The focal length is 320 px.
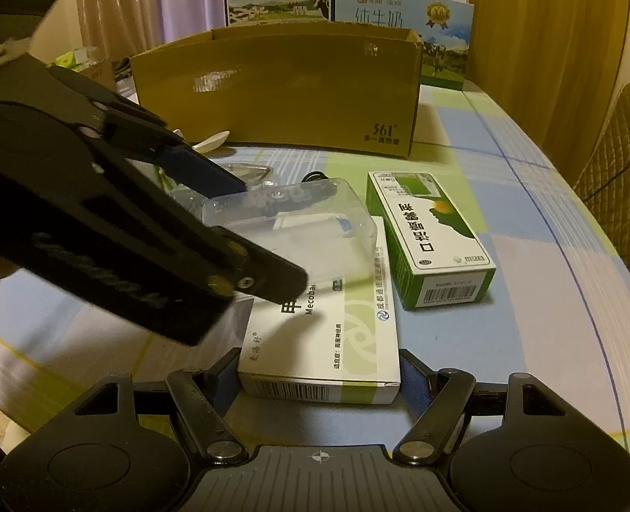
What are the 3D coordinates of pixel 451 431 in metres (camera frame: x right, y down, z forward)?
(0.030, 0.038, 0.060)

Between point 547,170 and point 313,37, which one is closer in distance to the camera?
point 313,37

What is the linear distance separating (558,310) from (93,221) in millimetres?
258

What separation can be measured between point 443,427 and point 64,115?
0.149 m

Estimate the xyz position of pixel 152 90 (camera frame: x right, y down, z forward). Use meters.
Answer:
(-0.199, -0.207, 0.332)

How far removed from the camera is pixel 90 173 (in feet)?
0.212

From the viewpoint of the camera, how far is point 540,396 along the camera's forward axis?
0.067 metres

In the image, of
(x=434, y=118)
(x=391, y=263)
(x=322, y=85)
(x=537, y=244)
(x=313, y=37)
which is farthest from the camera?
(x=434, y=118)

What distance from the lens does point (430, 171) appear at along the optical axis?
1.058ft

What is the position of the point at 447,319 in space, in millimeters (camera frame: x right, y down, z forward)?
(80, 37, 185)

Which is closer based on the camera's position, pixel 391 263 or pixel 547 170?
pixel 391 263

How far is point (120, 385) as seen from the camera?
72mm

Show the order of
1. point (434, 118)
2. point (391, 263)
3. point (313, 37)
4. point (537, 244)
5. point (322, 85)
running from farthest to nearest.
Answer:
point (434, 118) → point (322, 85) → point (313, 37) → point (537, 244) → point (391, 263)

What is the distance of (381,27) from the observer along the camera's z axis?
40.2cm

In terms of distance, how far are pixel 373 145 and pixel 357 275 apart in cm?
22.5

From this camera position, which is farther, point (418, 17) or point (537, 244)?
point (418, 17)

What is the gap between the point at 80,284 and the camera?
0.061m

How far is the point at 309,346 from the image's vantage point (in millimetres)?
130

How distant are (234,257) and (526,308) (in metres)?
0.194

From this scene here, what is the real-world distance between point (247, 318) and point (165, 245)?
0.392 feet

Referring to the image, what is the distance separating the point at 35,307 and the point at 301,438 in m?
0.226

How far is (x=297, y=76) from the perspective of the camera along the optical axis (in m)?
0.297

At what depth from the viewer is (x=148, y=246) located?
0.229 ft
